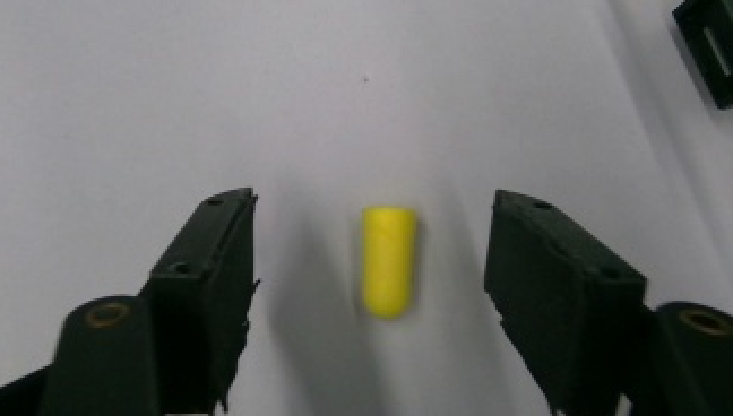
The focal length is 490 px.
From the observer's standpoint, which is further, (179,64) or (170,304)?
(179,64)

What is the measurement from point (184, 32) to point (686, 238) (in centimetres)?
13.5

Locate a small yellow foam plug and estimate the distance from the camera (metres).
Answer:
(387, 261), 0.109 metres

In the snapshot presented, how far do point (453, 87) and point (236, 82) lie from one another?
56 millimetres

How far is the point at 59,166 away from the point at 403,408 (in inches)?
4.13

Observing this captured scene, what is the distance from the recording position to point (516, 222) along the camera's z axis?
0.085 m

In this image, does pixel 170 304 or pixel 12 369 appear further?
pixel 12 369

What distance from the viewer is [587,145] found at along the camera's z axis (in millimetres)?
125

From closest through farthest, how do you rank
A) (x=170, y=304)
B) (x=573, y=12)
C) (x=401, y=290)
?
(x=170, y=304) < (x=401, y=290) < (x=573, y=12)

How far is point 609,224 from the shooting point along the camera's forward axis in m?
0.122

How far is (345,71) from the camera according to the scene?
127mm

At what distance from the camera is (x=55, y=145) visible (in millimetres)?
122

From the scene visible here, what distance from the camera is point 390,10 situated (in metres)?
0.130

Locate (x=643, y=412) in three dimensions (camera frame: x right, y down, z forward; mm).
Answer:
(34, 25, 65)

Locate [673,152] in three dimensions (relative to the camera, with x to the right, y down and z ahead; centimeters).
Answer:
(7.4, -1.4, 12.5)

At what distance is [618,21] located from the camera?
5.13 inches

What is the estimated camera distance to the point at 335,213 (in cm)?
12.1

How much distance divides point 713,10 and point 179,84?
12.6cm
